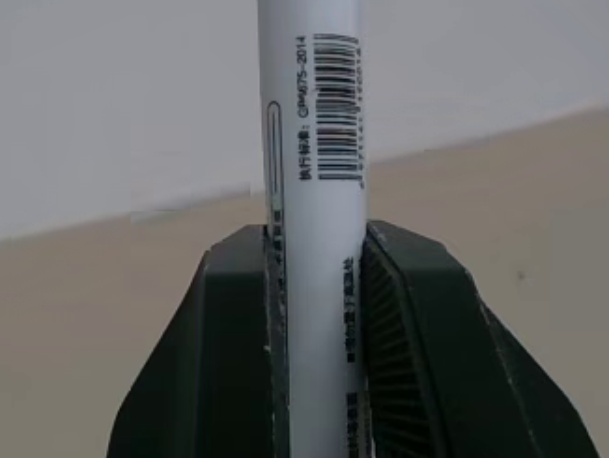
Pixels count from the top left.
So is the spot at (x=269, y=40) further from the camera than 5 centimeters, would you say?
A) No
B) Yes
B) Yes
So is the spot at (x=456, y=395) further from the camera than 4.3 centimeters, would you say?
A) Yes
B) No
A) Yes
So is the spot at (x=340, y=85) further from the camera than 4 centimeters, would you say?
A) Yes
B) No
A) Yes
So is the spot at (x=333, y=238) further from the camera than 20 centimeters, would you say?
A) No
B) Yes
A) No
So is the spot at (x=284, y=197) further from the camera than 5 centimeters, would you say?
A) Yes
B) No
A) Yes
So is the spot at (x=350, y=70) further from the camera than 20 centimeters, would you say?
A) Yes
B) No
B) No
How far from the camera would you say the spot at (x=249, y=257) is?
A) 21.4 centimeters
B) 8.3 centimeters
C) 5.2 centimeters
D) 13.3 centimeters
B) 8.3 centimeters
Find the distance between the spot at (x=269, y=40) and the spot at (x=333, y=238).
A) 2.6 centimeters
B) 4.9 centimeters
A) 2.6 centimeters
